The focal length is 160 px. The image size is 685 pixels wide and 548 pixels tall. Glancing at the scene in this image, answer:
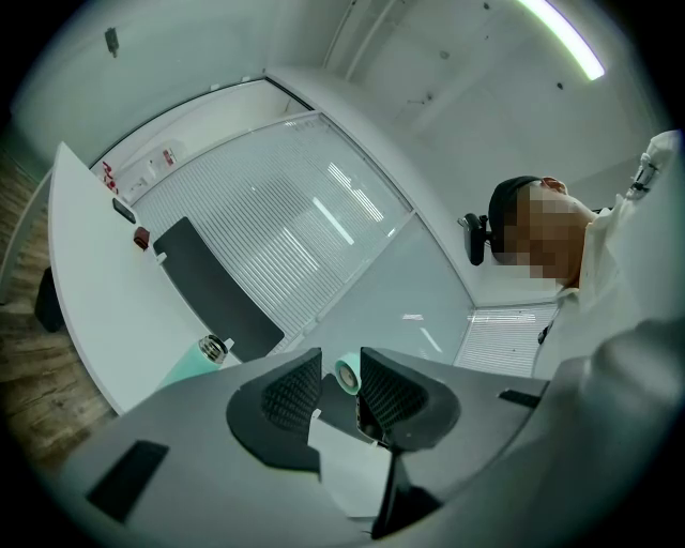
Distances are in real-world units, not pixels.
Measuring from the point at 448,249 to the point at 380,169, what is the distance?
1005mm

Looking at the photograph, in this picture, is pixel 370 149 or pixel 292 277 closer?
pixel 292 277

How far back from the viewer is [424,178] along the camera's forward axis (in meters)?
1.503

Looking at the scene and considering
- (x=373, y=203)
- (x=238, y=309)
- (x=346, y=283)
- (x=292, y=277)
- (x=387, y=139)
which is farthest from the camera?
(x=387, y=139)

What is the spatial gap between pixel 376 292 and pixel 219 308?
2.900 feet

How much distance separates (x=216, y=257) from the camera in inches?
27.38

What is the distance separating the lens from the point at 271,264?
2.643 ft

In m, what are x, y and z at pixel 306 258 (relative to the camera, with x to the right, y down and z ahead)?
(-0.200, -0.072, 0.890)

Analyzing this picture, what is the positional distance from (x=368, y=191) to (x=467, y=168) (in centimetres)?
136.5

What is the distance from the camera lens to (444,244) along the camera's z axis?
1.412m

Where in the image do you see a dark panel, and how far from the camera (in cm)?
[213, 284], 65.1 cm

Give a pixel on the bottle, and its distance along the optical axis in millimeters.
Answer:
(204,354), 217 millimeters

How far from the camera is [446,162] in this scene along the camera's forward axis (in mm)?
1523

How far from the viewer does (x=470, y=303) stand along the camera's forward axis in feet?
4.936

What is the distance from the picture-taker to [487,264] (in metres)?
1.705

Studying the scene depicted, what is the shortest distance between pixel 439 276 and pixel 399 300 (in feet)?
1.778

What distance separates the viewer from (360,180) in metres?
1.162

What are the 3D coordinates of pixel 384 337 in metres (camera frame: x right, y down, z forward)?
(0.277, 0.437, 1.000)

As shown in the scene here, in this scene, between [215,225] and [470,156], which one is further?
[470,156]
